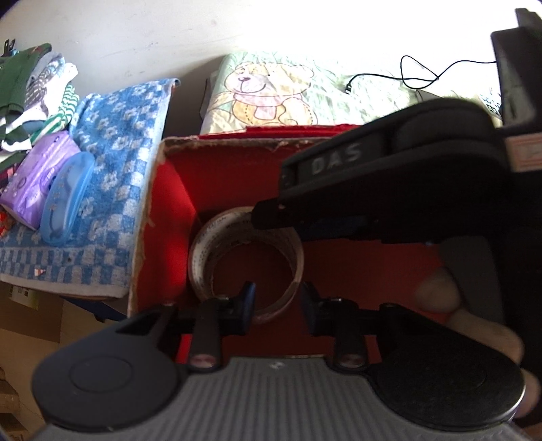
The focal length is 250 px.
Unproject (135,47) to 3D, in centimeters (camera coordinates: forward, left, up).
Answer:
(38.5, 32.2, 39.6)

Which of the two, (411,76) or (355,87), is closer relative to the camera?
(355,87)

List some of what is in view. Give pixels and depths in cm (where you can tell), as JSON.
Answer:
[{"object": "blue case", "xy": [66, 197], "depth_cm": 24.9}, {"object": "purple pack", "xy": [37, 176]}]

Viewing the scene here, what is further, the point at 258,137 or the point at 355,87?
the point at 355,87

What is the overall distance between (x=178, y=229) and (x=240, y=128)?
212 millimetres

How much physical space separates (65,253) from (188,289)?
9.06 inches

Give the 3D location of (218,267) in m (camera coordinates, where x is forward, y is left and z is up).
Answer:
(0.226, 0.057, -0.038)

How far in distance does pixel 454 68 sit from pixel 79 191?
2.728 ft

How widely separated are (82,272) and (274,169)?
0.864 feet

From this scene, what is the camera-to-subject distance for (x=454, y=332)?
0.063 meters

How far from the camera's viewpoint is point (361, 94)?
0.373m

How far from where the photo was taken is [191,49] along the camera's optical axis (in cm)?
42.3

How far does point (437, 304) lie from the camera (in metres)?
0.082

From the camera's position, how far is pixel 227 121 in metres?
0.324

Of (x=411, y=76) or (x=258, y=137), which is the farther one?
(x=411, y=76)

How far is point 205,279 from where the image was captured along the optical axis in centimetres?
19.0

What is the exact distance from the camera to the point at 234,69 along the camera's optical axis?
39.8 centimetres

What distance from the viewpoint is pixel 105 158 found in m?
0.309
